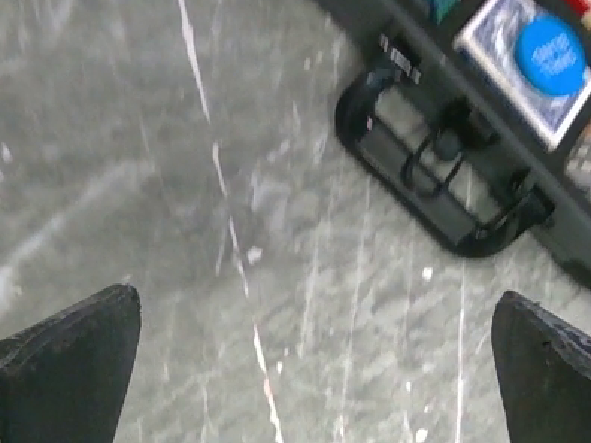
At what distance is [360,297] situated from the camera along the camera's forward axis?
0.368 metres

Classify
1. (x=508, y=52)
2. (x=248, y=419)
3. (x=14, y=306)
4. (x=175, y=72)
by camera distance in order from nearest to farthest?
(x=14, y=306) → (x=248, y=419) → (x=175, y=72) → (x=508, y=52)

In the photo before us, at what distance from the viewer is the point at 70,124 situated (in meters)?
0.321

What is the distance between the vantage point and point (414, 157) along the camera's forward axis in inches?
14.56

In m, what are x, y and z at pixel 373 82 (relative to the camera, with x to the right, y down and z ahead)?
(0.045, -0.078, 0.363)

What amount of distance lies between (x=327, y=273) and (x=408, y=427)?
99mm

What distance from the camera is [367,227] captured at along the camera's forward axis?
0.379 meters

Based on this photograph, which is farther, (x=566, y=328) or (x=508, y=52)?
(x=508, y=52)

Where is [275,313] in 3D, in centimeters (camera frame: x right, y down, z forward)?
(-1.0, 4.9, 34.4)

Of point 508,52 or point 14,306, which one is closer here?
point 14,306

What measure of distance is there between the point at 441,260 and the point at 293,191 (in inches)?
4.15

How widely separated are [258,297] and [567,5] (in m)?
0.284

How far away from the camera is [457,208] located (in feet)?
1.252

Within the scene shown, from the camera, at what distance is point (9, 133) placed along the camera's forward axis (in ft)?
1.013

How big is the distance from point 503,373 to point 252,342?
214mm

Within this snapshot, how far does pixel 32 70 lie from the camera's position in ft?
1.047

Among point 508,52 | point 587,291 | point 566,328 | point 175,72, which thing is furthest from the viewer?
point 587,291

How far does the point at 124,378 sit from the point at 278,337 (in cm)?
20.3

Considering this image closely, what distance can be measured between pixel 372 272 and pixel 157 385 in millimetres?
136

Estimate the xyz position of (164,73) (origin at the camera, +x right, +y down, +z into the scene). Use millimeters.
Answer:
(-69, -78, 347)

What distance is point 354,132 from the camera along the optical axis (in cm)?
37.1

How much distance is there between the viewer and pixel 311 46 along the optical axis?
0.390 m
